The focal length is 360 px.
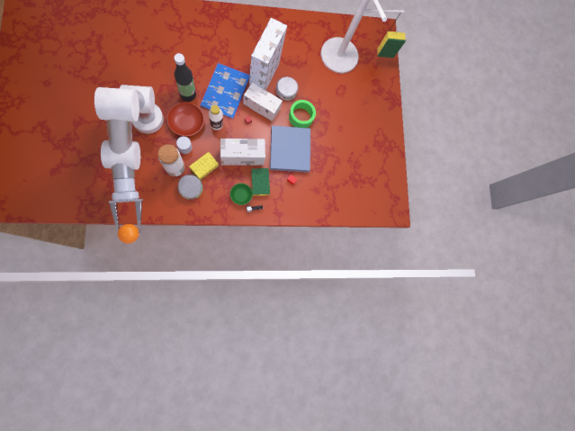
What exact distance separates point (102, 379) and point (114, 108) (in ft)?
5.418

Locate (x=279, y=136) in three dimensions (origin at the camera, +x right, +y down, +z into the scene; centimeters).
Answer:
(-3.1, -29.8, 136.7)

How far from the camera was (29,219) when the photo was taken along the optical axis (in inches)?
47.79

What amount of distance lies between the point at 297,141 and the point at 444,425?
77.97 inches

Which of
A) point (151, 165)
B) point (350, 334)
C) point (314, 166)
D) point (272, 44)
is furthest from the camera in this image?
point (350, 334)

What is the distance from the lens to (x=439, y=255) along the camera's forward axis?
2390 millimetres

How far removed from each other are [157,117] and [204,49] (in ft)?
1.140

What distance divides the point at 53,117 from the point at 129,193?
0.490 meters

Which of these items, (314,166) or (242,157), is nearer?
(242,157)

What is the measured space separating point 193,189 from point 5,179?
24.60 inches

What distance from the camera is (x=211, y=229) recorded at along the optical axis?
7.228 feet

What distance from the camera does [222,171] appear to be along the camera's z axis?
133.9cm

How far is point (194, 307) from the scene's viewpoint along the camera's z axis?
83.11 inches

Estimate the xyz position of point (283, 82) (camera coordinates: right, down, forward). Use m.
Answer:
(-0.018, -0.513, 1.400)

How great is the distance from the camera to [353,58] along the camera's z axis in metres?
1.488

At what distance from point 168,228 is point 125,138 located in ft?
3.920

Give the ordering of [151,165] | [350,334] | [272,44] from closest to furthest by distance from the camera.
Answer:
[272,44] → [151,165] → [350,334]

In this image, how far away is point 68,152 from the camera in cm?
127.1

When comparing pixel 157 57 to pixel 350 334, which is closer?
pixel 157 57

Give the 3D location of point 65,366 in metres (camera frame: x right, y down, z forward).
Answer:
(-1.201, 0.817, 1.961)

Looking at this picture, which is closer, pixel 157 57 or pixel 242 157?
pixel 242 157

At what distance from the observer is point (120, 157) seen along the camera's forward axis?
1068mm

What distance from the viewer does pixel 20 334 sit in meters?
1.957
